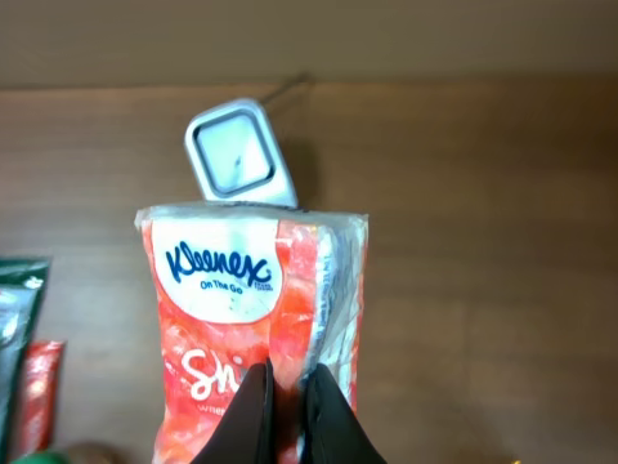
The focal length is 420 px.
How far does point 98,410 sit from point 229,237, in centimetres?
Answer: 45.1
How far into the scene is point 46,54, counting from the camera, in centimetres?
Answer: 51.8
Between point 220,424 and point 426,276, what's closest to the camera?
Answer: point 220,424
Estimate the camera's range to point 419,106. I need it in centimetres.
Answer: 52.8
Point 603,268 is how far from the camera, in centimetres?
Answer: 45.3
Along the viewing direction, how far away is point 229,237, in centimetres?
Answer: 8.8
